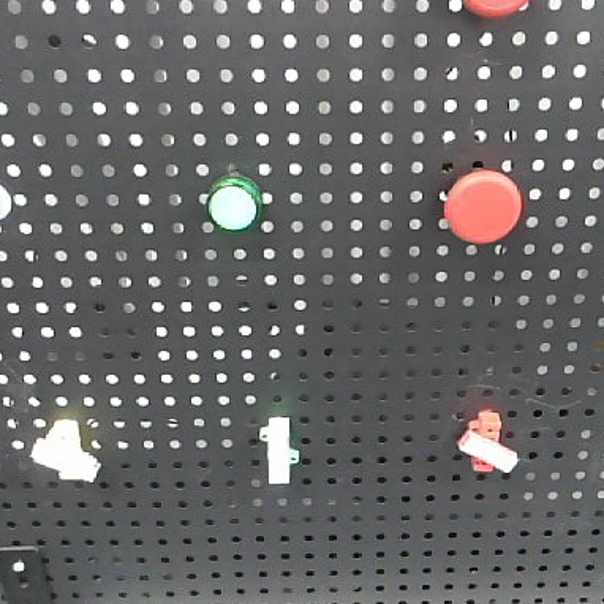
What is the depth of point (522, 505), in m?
0.51
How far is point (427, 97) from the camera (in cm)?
38.7
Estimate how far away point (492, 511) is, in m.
0.51
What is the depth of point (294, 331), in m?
0.45
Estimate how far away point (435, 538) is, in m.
0.52
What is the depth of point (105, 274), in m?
0.42
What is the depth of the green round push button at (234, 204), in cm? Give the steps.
Actual span ≈ 2.8 cm
Edges: (214, 184), (253, 223)
Span in the image = √((253 − 214)² + (223 − 184)²) = 55 px
Focal length ≈ 780 px
Depth = focal length × actual span ÷ span in the image = 780 × 2.8 ÷ 55 = 39.7 cm
